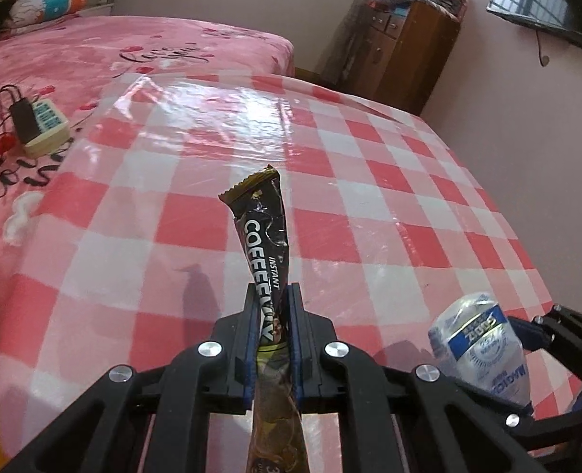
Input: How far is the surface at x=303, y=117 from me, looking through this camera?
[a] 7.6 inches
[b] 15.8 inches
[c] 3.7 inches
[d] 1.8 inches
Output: [b] 15.8 inches
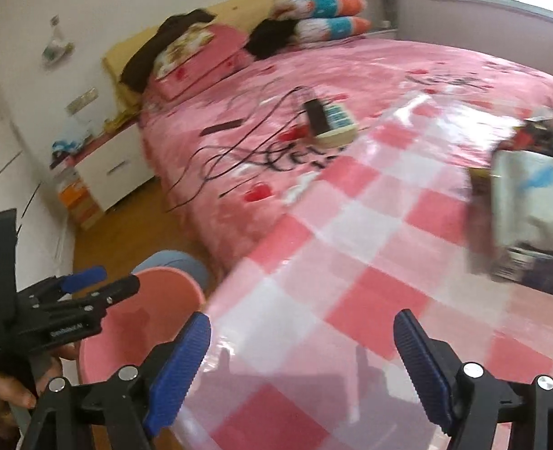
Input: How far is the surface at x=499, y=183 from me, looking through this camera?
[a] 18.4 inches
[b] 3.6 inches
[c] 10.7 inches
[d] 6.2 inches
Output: [d] 6.2 inches
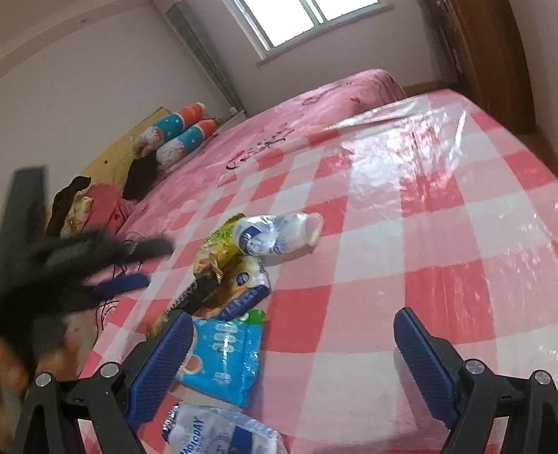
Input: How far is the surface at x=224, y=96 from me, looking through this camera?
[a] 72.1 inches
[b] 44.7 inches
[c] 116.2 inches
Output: [c] 116.2 inches
